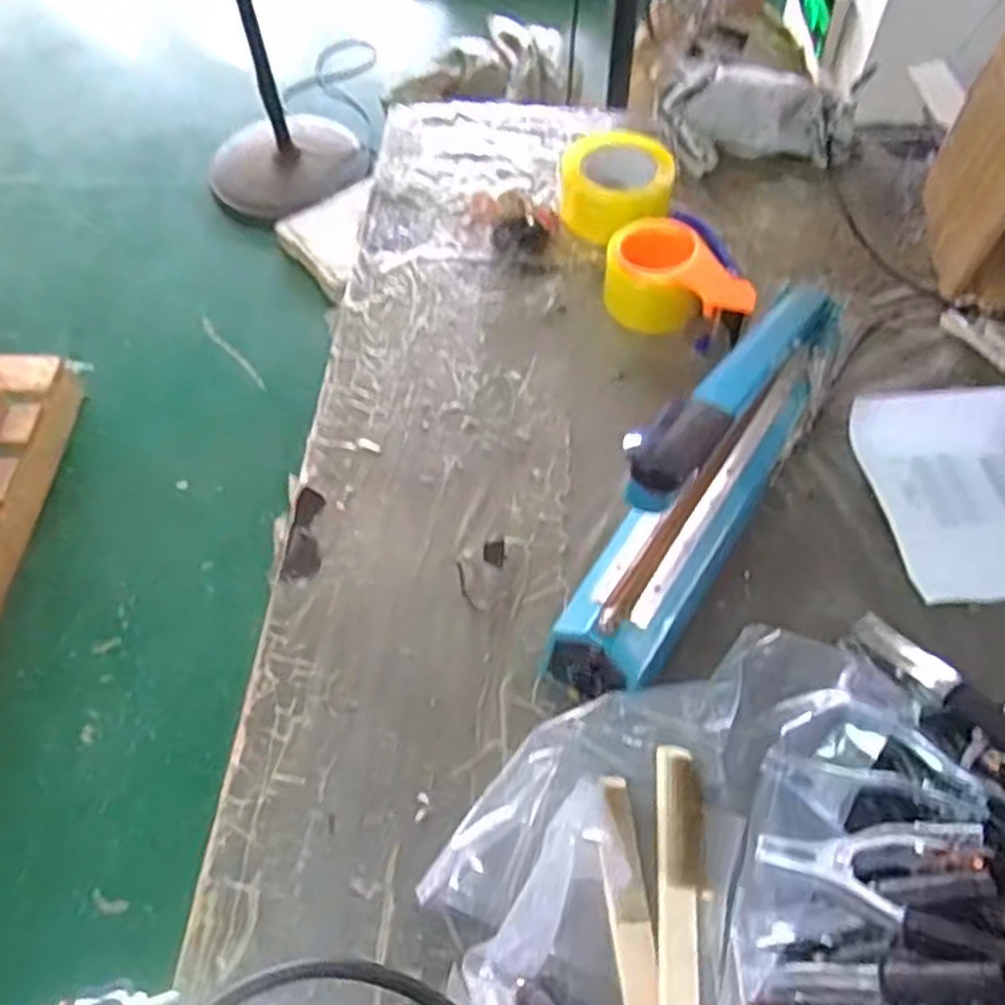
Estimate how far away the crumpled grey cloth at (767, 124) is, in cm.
96.2
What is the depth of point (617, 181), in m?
0.855
